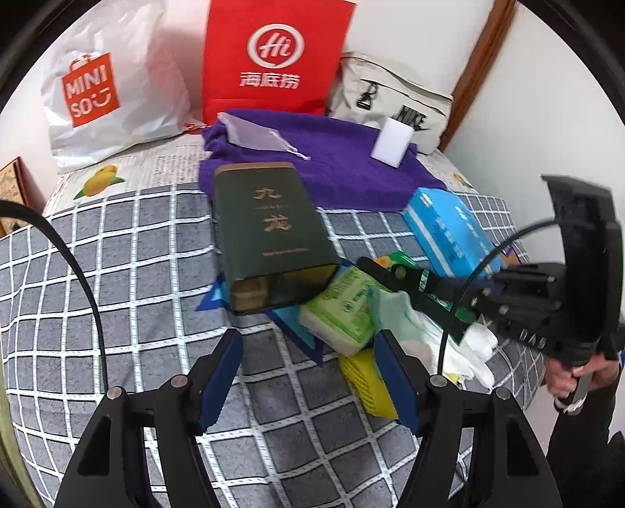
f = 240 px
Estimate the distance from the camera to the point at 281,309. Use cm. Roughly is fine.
approximately 20 cm

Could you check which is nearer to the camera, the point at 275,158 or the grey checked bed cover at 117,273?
the grey checked bed cover at 117,273

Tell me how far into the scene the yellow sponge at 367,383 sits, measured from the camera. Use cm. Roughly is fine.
approximately 16 cm

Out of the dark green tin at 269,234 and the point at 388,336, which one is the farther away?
the dark green tin at 269,234

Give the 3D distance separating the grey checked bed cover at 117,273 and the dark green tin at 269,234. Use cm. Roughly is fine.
approximately 15 cm

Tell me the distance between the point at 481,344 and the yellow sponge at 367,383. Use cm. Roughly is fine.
approximately 14 cm

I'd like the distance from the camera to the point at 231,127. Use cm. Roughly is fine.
approximately 26 cm

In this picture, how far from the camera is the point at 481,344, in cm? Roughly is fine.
approximately 19 cm

